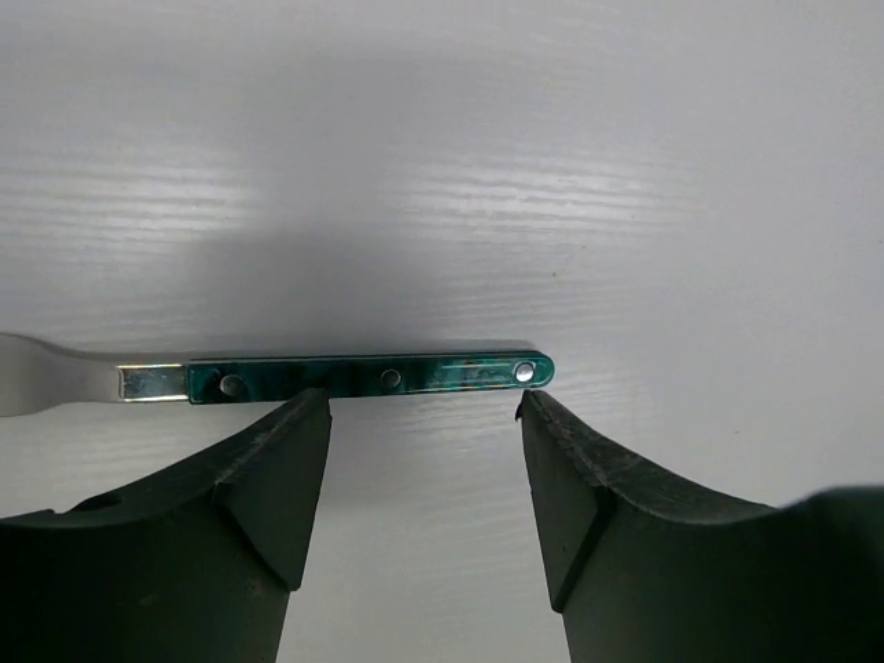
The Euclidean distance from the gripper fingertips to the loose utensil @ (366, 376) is 2.6 centimeters.
